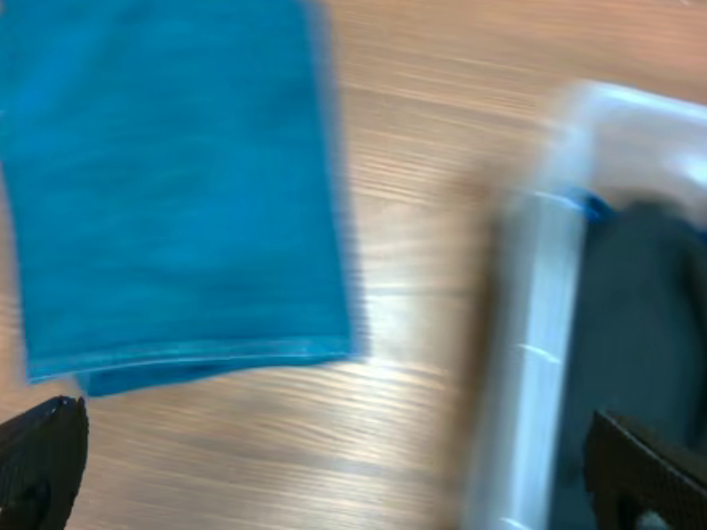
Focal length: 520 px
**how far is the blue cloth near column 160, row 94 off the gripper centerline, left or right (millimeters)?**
left 116 millimeters

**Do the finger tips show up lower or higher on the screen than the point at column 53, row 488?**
higher

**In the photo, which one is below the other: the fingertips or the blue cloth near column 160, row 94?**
the fingertips

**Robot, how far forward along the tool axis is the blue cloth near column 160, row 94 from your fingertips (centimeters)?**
28.2 centimeters

